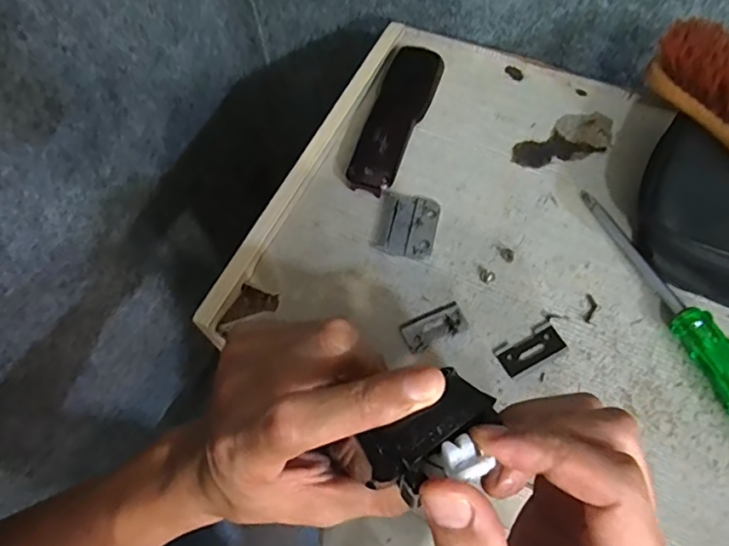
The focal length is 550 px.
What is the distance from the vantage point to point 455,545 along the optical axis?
0.175 metres

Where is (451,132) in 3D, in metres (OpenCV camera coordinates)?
(0.066, -0.107, 0.413)

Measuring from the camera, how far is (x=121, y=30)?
50.3cm

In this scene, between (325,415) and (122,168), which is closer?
(325,415)

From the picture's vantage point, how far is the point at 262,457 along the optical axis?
0.189 meters

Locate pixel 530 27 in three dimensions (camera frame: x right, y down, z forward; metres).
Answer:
(0.138, -0.203, 0.452)

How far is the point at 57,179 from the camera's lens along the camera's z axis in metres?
0.491

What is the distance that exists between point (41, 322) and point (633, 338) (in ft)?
1.719

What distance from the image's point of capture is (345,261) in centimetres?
37.4

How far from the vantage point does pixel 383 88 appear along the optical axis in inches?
16.85

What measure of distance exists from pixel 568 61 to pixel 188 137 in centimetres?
42.2

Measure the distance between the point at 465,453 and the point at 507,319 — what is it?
17.8 centimetres

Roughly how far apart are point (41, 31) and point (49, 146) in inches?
3.68

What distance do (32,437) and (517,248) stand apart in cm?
53.1

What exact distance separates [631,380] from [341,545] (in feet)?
3.115

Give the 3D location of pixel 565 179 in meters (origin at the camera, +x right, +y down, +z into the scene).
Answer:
(0.142, -0.066, 0.388)

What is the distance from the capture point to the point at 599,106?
1.366 feet

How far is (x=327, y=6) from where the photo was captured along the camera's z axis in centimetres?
53.3

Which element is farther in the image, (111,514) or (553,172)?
(553,172)

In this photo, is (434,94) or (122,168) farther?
(122,168)

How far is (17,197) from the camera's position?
1.508 feet

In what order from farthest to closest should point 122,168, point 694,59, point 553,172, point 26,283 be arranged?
1. point 122,168
2. point 26,283
3. point 553,172
4. point 694,59

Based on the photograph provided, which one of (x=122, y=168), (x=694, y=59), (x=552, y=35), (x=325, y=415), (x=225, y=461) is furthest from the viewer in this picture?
(x=122, y=168)
